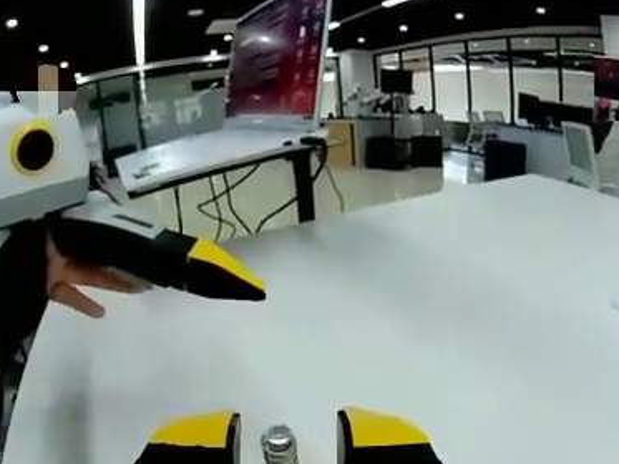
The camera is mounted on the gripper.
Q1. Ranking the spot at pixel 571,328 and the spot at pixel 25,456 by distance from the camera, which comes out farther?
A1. spot at pixel 571,328

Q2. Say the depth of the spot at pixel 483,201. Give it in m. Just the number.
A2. 0.657

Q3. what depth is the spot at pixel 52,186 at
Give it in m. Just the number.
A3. 0.154

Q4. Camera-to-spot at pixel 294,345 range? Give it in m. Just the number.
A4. 0.286

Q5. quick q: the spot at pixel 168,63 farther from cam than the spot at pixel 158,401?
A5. yep

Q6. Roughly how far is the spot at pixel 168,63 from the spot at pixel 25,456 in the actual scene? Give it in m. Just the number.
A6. 6.067

